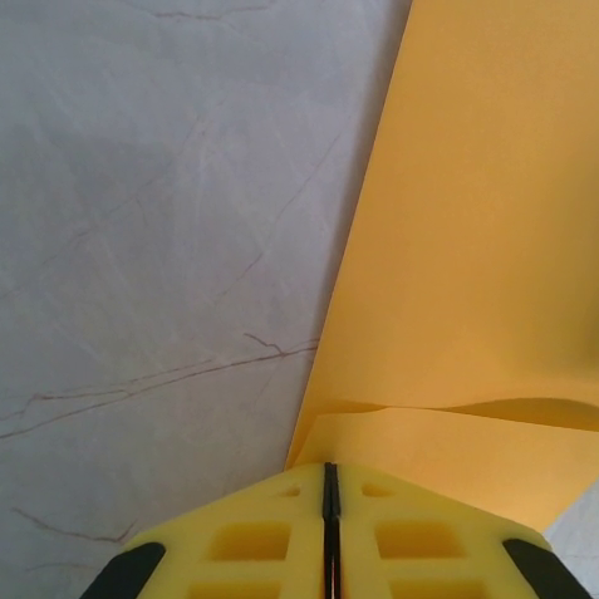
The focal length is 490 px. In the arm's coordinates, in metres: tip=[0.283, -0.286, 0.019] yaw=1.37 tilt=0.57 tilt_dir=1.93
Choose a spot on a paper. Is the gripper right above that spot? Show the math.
Paper: pixel (544, 126)
Where the gripper would land: (326, 485)
Error right in the image ≈ 0.051 m
Error up in the image ≈ 0.069 m
Image right, in the arm's axes = (cos(yaw), sin(yaw)) = (cos(1.37), sin(1.37)) = (0.199, 0.980)
Image up, in the arm's axes = (-sin(yaw), cos(yaw)) = (-0.980, 0.199)
Move = error right × image right + error up × image up = 0.051 × (0.199, 0.980) + 0.069 × (-0.980, 0.199) = (-0.057, 0.064) m
Goal = tip + move = (0.283, -0.286) + (-0.057, 0.064) = (0.226, -0.222) m
Length of the move = √((-0.057)² + 0.064²) = 0.086 m
Lined up (within 0.02 m)? 0.086 ≥ 0.02, so no
